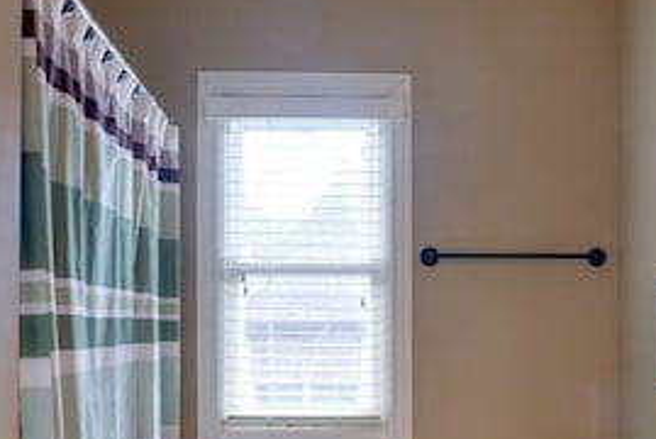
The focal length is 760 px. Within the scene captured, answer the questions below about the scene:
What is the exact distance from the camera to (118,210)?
2073 millimetres

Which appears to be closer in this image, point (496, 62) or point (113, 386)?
point (113, 386)

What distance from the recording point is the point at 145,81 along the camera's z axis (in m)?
2.80

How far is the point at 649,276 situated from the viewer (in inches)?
94.9

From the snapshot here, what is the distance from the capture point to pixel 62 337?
5.36 feet

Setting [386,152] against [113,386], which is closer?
[113,386]

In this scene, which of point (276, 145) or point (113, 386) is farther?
point (276, 145)

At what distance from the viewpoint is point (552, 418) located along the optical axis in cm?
262

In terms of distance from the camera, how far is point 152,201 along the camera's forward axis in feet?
7.93

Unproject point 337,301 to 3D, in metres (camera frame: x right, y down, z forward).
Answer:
(0.04, 0.30, 2.72)

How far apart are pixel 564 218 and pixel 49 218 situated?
1794 mm

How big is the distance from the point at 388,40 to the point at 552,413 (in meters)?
1.45

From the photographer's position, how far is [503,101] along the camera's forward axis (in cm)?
275

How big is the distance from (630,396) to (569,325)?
319mm

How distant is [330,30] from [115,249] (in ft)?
3.96

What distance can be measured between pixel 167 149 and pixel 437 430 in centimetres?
134

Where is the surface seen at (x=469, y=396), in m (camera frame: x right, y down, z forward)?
(0.51, 0.63, 2.64)

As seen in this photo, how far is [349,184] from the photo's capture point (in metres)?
2.76

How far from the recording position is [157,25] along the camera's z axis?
9.28 ft

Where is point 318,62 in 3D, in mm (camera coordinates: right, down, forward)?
(-26, -549, 2788)

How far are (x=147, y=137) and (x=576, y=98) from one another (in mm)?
1498
